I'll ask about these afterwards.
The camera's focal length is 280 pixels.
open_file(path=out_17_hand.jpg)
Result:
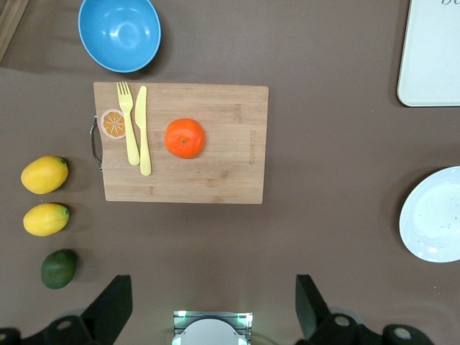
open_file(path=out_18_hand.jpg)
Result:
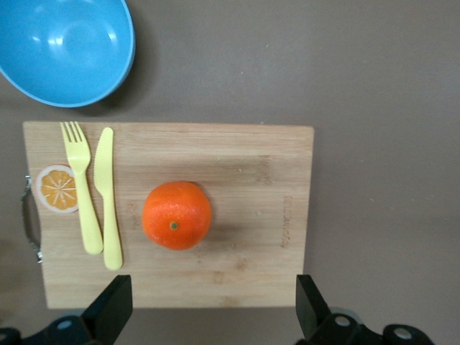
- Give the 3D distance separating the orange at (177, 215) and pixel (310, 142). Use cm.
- 17.3 centimetres.
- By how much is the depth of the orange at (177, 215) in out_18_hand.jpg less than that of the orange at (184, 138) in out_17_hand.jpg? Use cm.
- 21.3 centimetres.
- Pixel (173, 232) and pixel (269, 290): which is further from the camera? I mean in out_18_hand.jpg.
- Pixel (269, 290).
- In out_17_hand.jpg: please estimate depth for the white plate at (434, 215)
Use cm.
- 61.6 centimetres.
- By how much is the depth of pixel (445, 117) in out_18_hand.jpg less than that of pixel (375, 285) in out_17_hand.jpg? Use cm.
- 32.4 centimetres.
